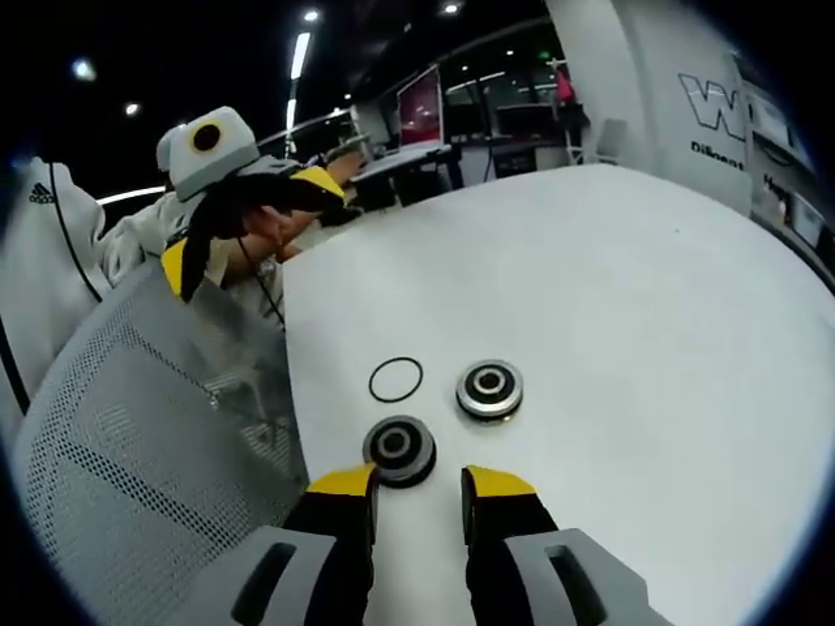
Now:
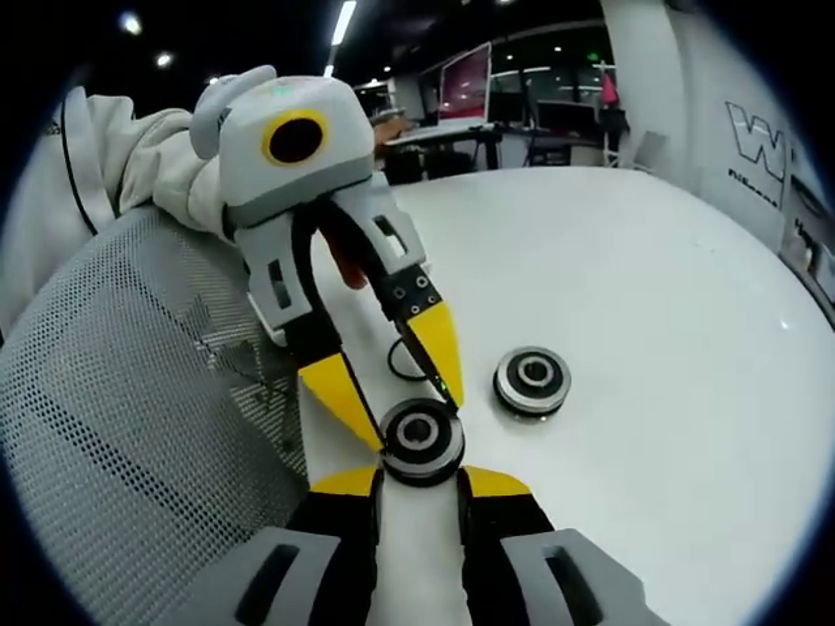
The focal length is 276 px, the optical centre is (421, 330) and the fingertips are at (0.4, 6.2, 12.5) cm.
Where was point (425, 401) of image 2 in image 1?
[399, 417]
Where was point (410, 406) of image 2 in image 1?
[387, 423]
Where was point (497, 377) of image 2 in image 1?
[458, 390]
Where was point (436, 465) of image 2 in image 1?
[412, 469]
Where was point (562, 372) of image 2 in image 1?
[514, 378]
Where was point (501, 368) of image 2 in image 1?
[461, 382]
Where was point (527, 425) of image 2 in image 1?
[490, 428]
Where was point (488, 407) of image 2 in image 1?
[454, 416]
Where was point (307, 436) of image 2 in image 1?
[306, 449]
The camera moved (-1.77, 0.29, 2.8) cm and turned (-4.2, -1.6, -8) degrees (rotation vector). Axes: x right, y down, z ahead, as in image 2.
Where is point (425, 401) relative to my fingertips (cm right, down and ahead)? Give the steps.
Same point in image 1: (399, 417)
Lens distortion: too large to triangulate
Depth: about 13.7 cm
Right of the camera = (x - centre x) * depth / focal length = (425 - 421) * 13.7 / 276 = 0.2 cm
Down from the camera = (y - centre y) * depth / focal length = (401 - 330) * 13.7 / 276 = 3.5 cm
Offset = (right, down, depth) - fingertips = (0.2, 3.5, 13.7) - (0.4, 6.2, 12.5) = (-0.2, -2.7, 1.2) cm
Would the fingertips close on that exact spot? no
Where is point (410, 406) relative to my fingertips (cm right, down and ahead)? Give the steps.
Same point in image 1: (387, 423)
Lens distortion: too large to triangulate
Depth: about 13.5 cm
Right of the camera = (x - centre x) * depth / focal length = (410 - 421) * 13.5 / 276 = -0.5 cm
Down from the camera = (y - centre y) * depth / focal length = (406 - 330) * 13.5 / 276 = 3.7 cm
Offset = (right, down, depth) - fingertips = (-0.5, 3.7, 13.5) - (0.4, 6.2, 12.5) = (-0.9, -2.5, 1.0) cm
Would the fingertips close on that exact spot? no
